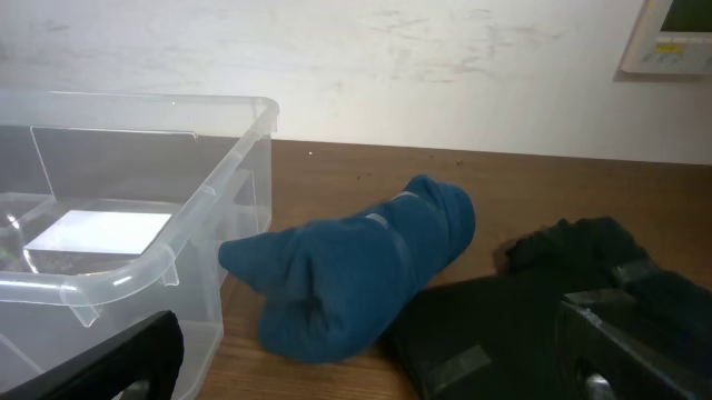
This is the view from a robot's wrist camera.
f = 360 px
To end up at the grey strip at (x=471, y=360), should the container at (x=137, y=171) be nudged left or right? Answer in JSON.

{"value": "right"}

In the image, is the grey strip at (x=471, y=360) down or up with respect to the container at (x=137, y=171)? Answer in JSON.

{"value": "down"}

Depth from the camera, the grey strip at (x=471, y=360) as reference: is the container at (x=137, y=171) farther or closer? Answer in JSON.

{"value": "farther"}

